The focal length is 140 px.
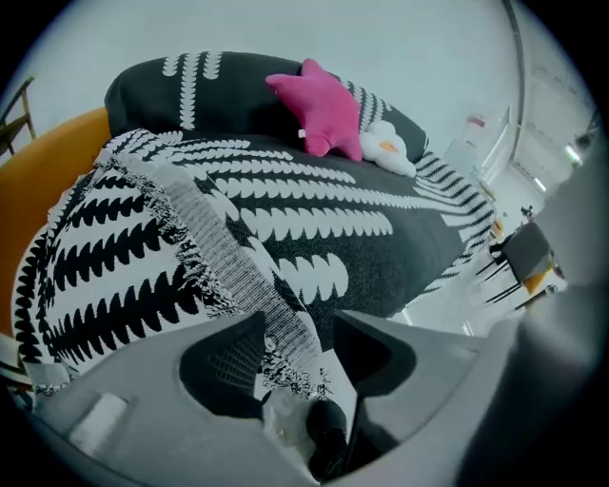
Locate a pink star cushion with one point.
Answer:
[319, 104]

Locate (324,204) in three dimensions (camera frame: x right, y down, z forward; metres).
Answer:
(0.031, -0.052, 0.200)

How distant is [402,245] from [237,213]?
0.236 meters

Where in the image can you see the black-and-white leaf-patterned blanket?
[143,248]

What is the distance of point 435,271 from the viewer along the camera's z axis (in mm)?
210

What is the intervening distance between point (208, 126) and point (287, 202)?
428 mm

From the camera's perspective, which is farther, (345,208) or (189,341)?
(345,208)

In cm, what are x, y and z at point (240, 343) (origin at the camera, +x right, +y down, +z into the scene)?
(-3.8, 6.2, 7.2)

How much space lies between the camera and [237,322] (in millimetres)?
82

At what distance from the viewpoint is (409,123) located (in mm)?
560

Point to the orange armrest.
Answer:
(38, 180)

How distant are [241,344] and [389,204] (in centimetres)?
32.6

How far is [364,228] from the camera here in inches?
7.67

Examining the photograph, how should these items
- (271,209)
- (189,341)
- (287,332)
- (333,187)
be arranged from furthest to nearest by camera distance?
(333,187)
(271,209)
(287,332)
(189,341)

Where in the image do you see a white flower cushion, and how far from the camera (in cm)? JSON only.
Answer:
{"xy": [388, 147], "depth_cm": 49.4}

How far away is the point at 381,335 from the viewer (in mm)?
63

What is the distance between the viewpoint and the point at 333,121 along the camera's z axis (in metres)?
0.314

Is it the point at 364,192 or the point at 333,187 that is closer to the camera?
the point at 333,187

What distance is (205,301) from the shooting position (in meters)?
0.094

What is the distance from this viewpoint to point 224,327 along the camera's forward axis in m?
0.072

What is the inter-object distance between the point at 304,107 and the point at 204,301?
454 millimetres
